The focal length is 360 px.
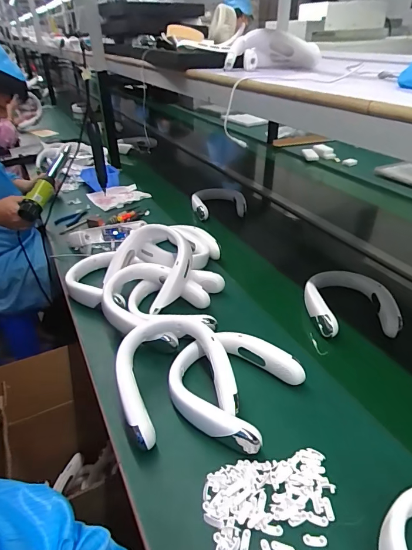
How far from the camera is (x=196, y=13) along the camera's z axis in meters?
1.131

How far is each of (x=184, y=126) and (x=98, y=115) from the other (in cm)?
68.4

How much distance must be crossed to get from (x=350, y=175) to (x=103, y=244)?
1330 mm

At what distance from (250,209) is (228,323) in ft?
5.523

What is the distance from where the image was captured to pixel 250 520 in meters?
0.467

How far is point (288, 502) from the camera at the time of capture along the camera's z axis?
486 millimetres

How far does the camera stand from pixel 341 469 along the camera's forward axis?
529 mm

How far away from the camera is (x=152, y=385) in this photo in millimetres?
649

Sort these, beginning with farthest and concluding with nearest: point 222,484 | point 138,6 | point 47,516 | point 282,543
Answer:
point 138,6 → point 222,484 → point 282,543 → point 47,516

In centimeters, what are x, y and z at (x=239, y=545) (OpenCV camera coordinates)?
(4.1, 33.4, 44.4)

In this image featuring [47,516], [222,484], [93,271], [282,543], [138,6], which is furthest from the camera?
[138,6]

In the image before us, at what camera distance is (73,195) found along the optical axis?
123.5 cm

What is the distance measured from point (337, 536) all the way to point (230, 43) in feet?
3.129

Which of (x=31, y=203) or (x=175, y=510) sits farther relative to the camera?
(x=31, y=203)

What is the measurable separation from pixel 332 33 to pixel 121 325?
2350 mm

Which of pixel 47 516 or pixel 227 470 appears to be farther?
pixel 227 470

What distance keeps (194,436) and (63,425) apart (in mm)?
674

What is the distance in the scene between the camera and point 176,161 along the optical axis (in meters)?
1.828

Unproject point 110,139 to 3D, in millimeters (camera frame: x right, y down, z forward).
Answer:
(-453, -643, 1707)

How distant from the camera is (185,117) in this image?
2.466 metres

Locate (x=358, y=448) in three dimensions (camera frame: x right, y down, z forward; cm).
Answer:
(23.5, 26.7, 55.5)

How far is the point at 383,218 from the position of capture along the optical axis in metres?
2.082

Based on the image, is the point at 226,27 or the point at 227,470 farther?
the point at 226,27
